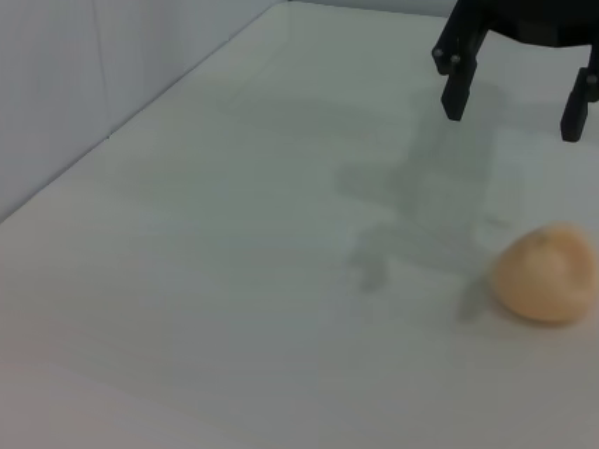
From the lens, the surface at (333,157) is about 664 millimeters away.
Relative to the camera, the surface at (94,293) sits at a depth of 515 millimeters.
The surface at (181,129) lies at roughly 703 millimeters from the camera.
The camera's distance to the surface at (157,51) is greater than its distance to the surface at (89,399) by 287 millimeters.
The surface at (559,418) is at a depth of 431 millimeters.
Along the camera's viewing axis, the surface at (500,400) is 441 millimeters out.
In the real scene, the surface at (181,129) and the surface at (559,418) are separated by 395 millimeters, point to point.
